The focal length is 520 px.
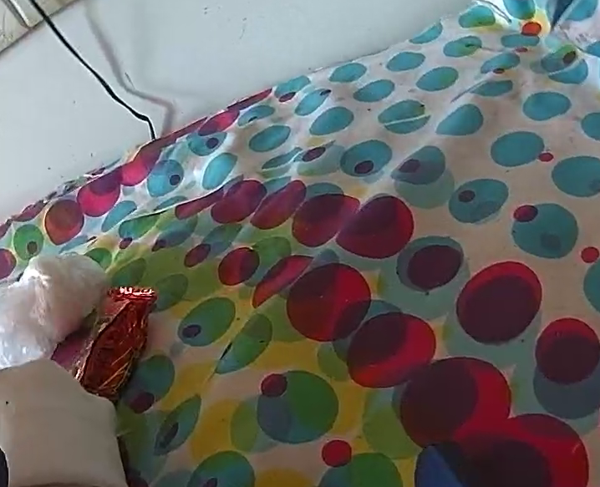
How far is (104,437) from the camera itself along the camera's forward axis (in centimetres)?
13.9

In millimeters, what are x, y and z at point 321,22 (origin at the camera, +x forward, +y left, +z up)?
(314, -18, 143)

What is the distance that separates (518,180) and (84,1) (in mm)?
271

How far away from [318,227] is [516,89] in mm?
122

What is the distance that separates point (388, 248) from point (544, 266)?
0.186 feet

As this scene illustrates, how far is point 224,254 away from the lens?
22.1cm

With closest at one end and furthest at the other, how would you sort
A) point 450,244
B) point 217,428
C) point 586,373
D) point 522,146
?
1. point 586,373
2. point 217,428
3. point 450,244
4. point 522,146

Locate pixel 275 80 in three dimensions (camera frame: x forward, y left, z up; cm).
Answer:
(33.7, 1.4, 11.0)

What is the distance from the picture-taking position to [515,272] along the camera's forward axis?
15.8 centimetres

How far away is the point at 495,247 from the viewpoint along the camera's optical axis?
16.8 centimetres

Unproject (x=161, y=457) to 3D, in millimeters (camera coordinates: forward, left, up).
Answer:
(152, 44, -69)

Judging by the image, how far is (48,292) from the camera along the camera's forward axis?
20.8cm

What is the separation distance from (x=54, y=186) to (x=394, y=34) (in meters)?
0.274

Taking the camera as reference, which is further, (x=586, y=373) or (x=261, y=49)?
(x=261, y=49)

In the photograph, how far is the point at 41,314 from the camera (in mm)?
207

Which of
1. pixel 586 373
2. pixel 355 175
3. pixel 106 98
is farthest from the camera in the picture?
pixel 106 98

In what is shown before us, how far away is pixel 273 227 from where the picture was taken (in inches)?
8.67

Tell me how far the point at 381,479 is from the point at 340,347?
0.047m

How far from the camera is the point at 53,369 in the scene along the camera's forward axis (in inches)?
5.75

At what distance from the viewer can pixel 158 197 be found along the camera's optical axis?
0.289m

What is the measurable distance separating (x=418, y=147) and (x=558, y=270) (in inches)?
3.69

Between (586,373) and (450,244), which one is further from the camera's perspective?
(450,244)

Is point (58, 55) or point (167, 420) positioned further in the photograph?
point (58, 55)
